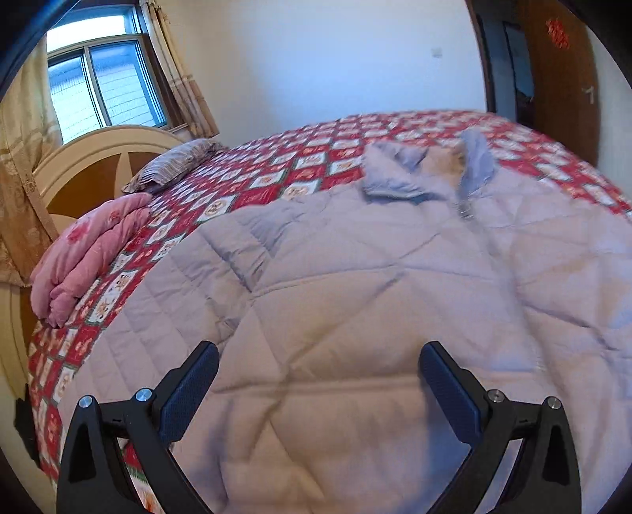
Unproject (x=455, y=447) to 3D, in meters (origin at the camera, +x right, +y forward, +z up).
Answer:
(0.063, 0.075, -0.080)

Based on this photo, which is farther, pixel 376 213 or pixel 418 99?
pixel 418 99

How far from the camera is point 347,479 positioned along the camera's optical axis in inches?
3.18

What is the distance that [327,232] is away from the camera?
8.85 inches

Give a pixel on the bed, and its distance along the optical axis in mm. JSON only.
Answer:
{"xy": [277, 174], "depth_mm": 548}

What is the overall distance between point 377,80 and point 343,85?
28.3cm

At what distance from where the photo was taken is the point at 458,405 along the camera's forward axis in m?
0.07

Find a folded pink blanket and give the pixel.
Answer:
[91,249]

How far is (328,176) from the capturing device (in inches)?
18.72

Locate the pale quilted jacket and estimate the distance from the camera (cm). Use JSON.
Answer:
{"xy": [356, 285], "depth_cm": 16.1}

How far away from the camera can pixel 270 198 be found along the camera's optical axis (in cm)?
45.8

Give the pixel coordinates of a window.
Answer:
(103, 83)

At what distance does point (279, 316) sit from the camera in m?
0.16

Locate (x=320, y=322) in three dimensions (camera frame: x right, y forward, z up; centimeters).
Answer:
(0.2, 14.6, -3.1)

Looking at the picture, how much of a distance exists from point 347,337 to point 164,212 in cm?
72.2

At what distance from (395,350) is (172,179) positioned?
1.20 metres

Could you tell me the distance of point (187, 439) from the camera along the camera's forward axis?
11.7 centimetres

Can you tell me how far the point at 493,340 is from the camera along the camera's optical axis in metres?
0.11

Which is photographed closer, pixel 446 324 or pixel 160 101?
pixel 446 324

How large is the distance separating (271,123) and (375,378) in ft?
6.89

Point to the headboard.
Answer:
(79,166)

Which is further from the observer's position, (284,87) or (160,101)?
(284,87)
